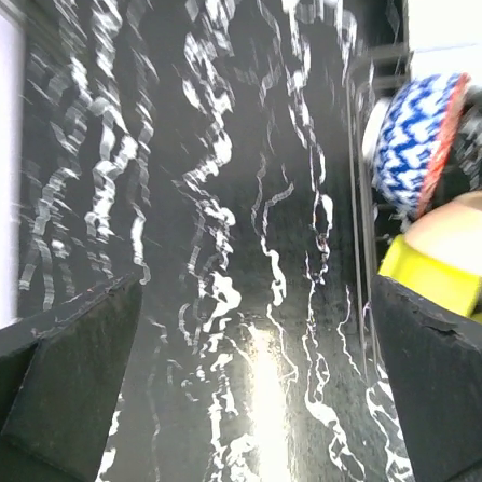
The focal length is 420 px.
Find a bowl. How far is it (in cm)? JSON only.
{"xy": [413, 141], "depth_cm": 28.0}
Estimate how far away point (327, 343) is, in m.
0.39
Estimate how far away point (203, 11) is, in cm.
47.2
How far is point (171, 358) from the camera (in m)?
0.41
